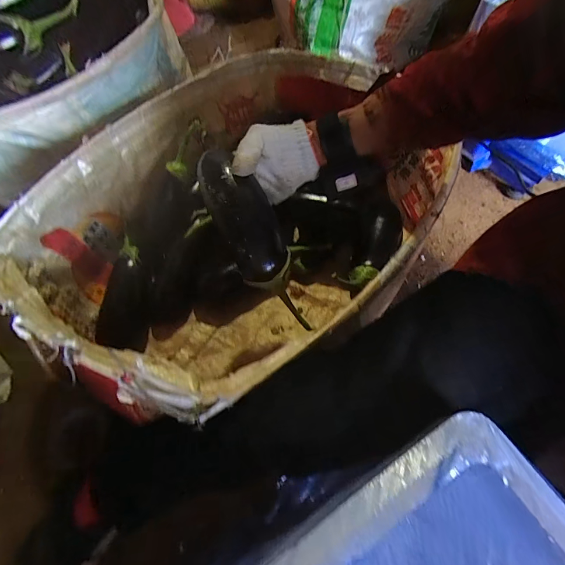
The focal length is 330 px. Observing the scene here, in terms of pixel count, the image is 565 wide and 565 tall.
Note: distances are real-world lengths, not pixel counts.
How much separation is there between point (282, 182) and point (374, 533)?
0.371m

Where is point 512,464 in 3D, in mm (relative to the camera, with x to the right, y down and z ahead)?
(152, 120, 220)

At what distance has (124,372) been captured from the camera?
323 millimetres

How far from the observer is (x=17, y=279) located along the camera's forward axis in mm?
413

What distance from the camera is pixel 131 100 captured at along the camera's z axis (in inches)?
25.10

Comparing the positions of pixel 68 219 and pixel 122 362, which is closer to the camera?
pixel 122 362

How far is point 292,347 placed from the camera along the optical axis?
339 mm

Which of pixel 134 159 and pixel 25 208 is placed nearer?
pixel 25 208

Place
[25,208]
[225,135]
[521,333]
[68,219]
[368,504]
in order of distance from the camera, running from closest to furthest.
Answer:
1. [368,504]
2. [521,333]
3. [25,208]
4. [68,219]
5. [225,135]

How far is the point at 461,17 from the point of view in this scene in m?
0.943

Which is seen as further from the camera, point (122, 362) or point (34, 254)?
point (34, 254)

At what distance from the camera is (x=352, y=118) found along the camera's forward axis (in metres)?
0.373

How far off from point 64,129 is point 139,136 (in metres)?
0.127

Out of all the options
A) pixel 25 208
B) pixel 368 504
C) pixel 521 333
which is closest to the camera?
pixel 368 504

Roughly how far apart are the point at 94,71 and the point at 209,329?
47.8 cm

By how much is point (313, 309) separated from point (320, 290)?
39mm

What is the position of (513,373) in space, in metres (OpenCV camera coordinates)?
(0.197, 0.077, 0.282)

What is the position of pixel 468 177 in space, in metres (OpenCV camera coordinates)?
(0.456, -0.255, 0.797)

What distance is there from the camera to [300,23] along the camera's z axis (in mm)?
885

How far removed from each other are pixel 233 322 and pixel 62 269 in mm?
293

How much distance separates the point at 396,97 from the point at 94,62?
1.649 ft

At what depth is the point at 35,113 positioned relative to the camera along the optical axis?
0.551 m

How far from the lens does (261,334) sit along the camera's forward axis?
616 millimetres
